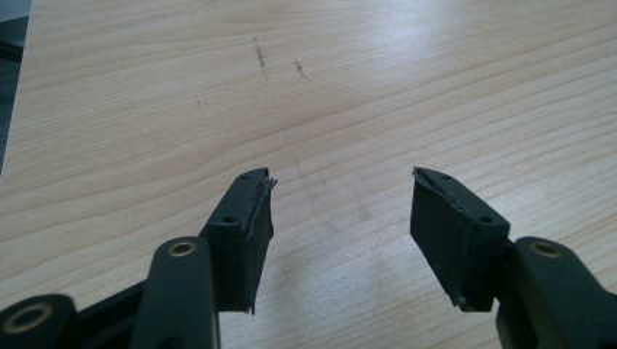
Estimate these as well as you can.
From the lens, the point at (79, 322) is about 57 millimetres away.
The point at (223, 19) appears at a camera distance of 219 millimetres.
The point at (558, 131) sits 160 millimetres from the camera.
